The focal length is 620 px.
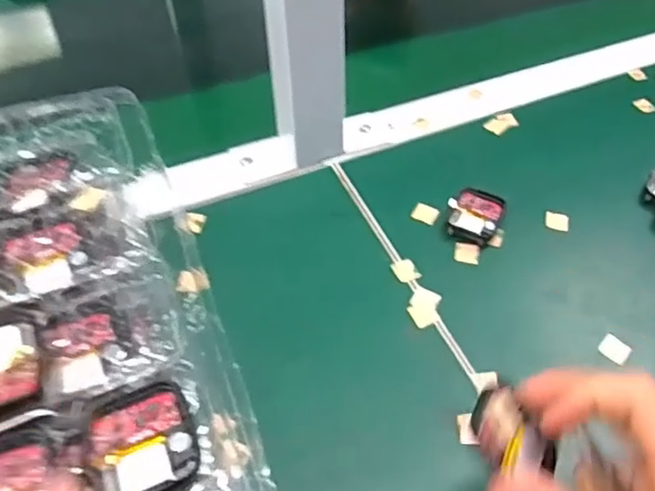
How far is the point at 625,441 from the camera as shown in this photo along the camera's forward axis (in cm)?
24.0

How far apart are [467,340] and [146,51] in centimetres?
64.7

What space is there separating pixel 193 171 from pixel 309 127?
0.094 m

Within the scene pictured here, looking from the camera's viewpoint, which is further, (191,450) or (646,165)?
(646,165)

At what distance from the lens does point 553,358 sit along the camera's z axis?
374 millimetres

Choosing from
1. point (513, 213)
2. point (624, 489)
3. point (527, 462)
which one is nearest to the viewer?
point (624, 489)

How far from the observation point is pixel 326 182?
0.472m

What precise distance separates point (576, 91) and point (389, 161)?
199mm

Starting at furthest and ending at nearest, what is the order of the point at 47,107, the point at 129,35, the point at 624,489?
the point at 129,35 > the point at 47,107 > the point at 624,489

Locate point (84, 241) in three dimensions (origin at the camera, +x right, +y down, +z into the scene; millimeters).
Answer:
(-118, -4, 335)

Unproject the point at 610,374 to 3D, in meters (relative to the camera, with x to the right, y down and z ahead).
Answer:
(0.119, 0.055, 0.255)

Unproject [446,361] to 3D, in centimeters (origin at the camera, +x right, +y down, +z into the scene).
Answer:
(7.2, 6.8, 37.6)

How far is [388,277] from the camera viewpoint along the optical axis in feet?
1.364

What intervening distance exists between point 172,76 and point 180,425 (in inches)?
27.06

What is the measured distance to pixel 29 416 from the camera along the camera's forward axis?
0.899 feet

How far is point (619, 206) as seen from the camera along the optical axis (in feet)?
1.456

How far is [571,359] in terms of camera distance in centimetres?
37.4

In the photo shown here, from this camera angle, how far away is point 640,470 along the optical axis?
0.770 ft

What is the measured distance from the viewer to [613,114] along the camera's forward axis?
51.3cm

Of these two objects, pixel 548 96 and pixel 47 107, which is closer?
pixel 47 107

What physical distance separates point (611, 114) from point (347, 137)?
0.783 feet

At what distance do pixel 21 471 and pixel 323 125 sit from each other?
27.4 cm

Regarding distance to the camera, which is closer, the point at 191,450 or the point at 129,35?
the point at 191,450
